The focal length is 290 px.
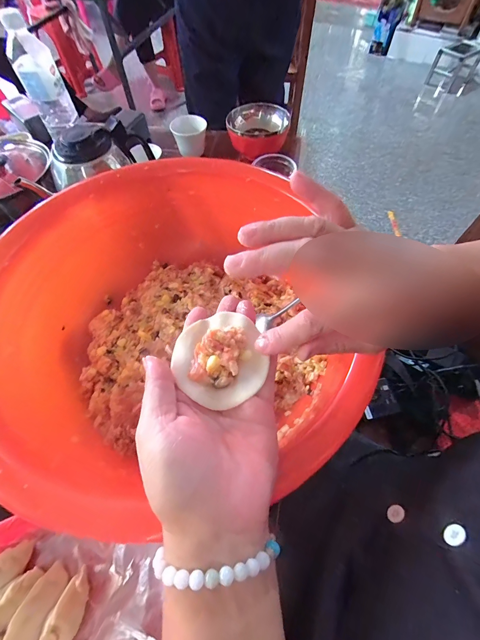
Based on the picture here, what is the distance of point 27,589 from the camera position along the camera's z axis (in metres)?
0.261

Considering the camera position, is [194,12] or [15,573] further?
[194,12]

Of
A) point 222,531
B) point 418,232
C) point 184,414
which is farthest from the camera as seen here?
point 418,232

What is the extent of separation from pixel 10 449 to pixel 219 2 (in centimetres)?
115.5

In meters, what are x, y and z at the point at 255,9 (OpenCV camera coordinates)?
(0.043, -0.895, 0.844)

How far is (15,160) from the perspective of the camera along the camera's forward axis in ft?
1.587

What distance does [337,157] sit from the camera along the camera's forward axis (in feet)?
6.101

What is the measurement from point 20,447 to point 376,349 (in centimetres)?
28.1

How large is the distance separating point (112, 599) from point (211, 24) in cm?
127.2

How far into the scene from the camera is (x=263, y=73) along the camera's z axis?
105.1cm

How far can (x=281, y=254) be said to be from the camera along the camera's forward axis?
17.5 cm

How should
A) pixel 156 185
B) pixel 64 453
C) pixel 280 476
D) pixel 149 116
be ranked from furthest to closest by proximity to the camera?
pixel 149 116 > pixel 156 185 > pixel 64 453 > pixel 280 476

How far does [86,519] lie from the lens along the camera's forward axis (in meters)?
0.194

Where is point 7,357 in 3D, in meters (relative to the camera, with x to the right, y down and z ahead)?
(-0.239, 0.039, 0.301)

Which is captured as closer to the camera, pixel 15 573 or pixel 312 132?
pixel 15 573

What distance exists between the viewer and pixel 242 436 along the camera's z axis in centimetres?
18.8

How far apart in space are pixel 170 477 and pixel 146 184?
1.216 ft

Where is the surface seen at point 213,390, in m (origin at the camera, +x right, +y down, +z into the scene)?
(-0.019, 0.050, 0.207)

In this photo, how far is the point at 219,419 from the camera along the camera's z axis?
0.202 m

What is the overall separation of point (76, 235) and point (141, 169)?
122 millimetres

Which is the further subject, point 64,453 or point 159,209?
point 159,209

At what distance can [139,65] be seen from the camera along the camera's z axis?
6.771 feet

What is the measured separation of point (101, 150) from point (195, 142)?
0.243 m
